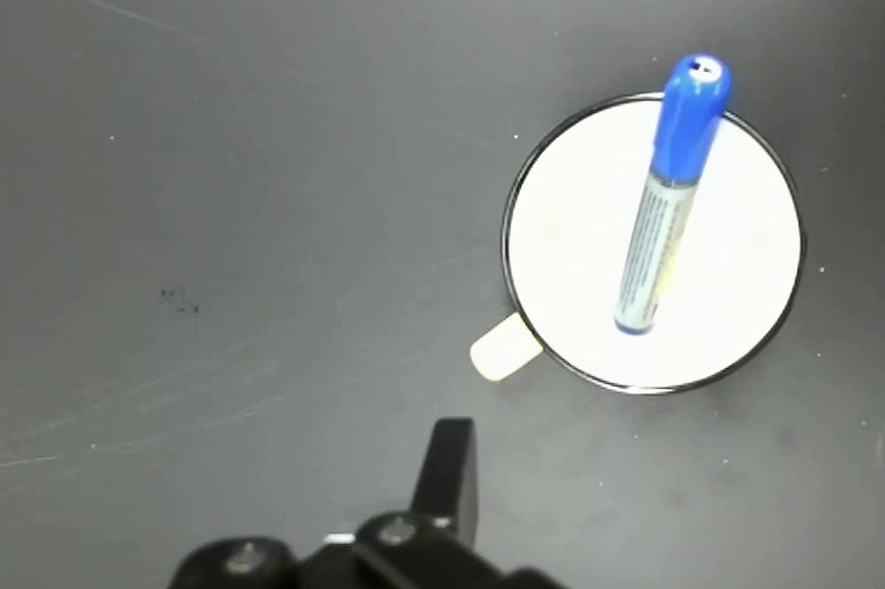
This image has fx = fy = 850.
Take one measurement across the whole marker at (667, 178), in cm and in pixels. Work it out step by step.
Physical span ≈ 8.9 cm
Opposite edges: (617, 326), (709, 55)
Span in the image = √((709 - 617)² + (326 - 55)²) = 286 px
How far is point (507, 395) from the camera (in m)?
0.374
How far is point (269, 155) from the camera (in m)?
0.367
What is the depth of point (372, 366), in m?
0.379
